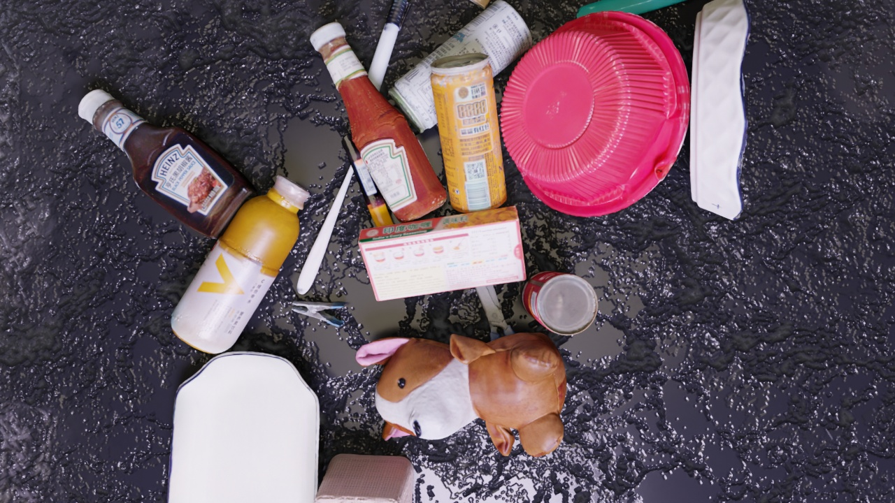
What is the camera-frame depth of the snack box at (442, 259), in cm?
64.0
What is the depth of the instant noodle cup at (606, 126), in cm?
59.2
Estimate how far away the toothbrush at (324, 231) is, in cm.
67.3
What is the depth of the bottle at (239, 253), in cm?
64.8
